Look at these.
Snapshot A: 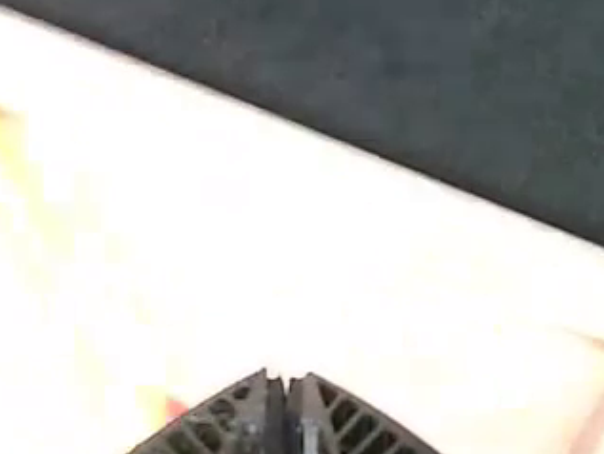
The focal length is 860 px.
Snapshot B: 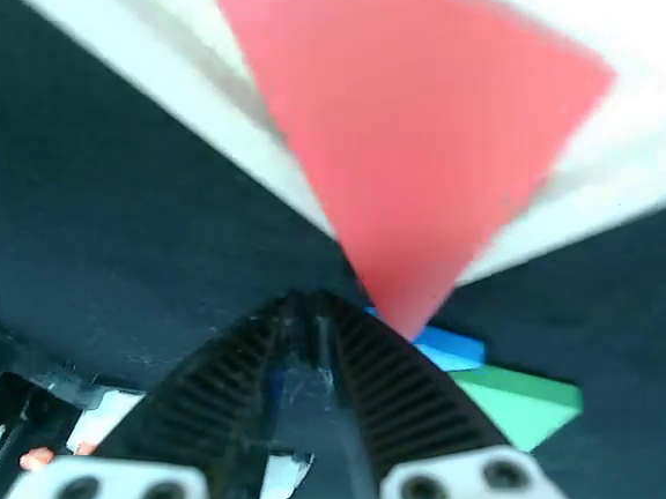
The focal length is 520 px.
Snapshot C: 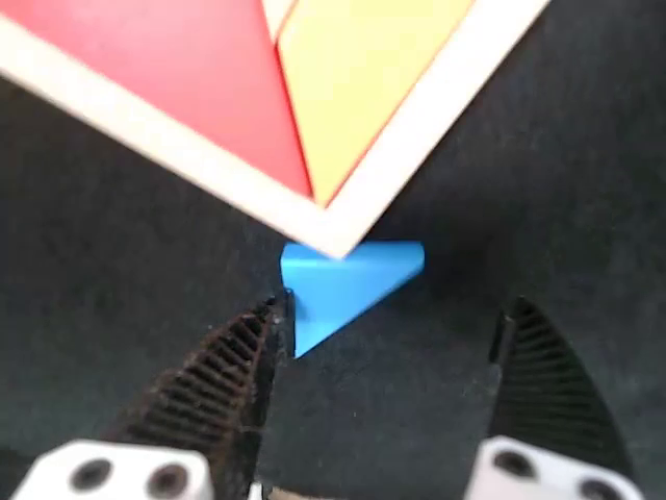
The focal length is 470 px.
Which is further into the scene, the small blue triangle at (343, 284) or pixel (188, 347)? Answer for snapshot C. pixel (188, 347)
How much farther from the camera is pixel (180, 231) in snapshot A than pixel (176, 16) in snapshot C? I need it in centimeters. 4.5 centimetres
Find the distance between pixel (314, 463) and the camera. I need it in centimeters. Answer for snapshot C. 17.1 centimetres
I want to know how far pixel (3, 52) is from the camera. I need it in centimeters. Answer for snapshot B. 10.3 centimetres
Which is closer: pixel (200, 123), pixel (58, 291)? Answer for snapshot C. pixel (200, 123)
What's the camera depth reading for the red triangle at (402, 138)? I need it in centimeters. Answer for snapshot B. 9.7 centimetres
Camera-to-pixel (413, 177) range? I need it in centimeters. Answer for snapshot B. 10.2 centimetres
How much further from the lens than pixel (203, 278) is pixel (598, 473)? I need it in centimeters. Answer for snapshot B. 5.3 centimetres
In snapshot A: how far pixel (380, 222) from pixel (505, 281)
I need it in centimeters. 2.1 centimetres
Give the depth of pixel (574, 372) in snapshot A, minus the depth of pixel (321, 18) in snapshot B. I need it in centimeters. 5.1 centimetres
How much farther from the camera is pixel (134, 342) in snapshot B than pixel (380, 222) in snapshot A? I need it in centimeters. 5.9 centimetres
